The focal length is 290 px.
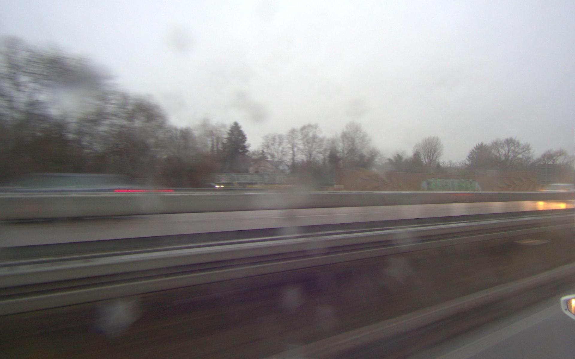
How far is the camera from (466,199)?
532cm

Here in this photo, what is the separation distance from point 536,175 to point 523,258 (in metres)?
55.9

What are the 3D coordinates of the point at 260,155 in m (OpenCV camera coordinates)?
(-7.41, -6.45, 74.21)

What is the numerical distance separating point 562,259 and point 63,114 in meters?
30.9

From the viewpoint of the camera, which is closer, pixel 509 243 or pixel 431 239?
pixel 431 239

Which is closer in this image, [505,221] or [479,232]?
[479,232]

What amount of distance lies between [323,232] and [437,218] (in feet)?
7.84

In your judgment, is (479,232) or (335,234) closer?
(335,234)

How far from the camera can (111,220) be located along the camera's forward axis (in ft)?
8.69

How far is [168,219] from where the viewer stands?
2.76 metres

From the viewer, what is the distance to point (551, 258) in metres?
5.62

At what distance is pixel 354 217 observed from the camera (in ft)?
14.6

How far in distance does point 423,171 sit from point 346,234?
159ft

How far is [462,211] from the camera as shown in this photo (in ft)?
20.5

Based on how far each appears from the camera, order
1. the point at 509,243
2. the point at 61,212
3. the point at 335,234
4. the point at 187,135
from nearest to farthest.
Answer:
the point at 61,212 < the point at 335,234 < the point at 509,243 < the point at 187,135

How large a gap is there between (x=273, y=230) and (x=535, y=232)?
7.04m

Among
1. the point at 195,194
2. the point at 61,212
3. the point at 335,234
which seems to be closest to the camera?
the point at 61,212

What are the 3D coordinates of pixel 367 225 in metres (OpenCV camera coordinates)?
(1.21, 0.65, 4.61)

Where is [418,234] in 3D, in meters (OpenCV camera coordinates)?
(1.91, 0.75, 4.38)

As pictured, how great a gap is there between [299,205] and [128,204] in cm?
179

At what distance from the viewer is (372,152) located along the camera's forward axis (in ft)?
258

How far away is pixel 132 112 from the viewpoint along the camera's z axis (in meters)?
26.6

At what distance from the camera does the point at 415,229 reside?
429cm
